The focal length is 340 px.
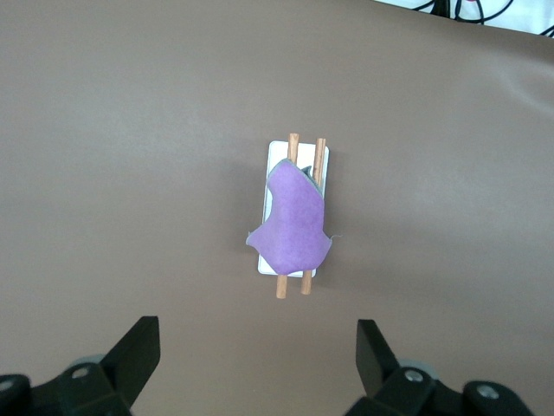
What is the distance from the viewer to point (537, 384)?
651 millimetres

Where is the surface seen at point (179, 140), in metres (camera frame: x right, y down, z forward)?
(-0.178, -0.126, 0.597)

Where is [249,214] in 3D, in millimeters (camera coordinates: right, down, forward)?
(-55, 5, 613)

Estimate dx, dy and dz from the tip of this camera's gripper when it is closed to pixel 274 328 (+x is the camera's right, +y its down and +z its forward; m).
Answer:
(0.001, 0.158, 0.469)

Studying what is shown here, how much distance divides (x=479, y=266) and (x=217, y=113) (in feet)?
1.85

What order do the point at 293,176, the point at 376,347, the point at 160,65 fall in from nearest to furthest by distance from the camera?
the point at 376,347 → the point at 293,176 → the point at 160,65

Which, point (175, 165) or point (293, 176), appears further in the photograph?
point (175, 165)

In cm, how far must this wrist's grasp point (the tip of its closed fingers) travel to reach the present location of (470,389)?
9.4

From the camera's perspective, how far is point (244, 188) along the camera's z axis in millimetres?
608

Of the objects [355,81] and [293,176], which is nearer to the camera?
[293,176]

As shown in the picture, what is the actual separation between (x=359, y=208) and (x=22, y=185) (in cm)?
61.0

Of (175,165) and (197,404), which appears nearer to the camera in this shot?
(175,165)

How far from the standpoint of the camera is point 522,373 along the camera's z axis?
0.65 m

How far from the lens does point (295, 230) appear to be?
485 millimetres

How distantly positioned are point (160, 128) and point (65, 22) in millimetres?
238

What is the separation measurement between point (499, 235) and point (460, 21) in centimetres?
39.3

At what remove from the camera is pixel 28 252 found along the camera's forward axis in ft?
2.00

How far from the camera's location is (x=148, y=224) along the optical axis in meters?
0.61

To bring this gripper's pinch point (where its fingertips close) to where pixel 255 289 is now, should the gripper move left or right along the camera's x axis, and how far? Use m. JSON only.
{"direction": "left", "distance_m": 0.034}

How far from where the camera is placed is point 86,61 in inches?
22.84

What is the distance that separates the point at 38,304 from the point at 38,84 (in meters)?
0.40

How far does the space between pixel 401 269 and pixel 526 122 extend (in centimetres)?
34.9

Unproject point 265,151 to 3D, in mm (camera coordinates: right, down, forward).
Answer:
(-26, -108, 602)

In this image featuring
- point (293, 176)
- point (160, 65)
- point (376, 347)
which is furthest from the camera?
point (160, 65)

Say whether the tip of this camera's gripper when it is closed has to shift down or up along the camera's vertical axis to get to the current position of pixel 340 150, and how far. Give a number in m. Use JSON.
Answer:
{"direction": "up", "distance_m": 0.173}

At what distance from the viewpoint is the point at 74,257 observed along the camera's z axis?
61.3cm

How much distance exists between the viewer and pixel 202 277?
622mm
